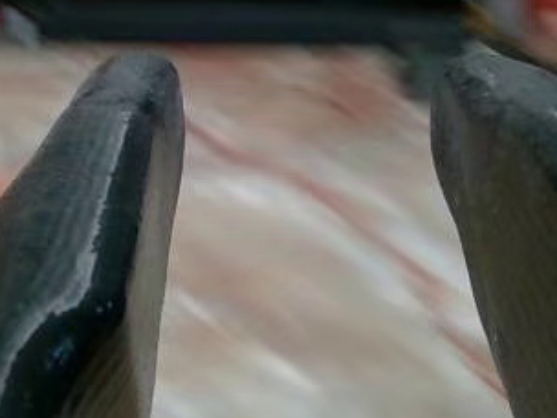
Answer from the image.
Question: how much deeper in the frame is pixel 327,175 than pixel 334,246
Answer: 11 centimeters

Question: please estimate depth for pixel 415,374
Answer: 37 centimeters

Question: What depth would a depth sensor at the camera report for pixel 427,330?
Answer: 41 centimeters

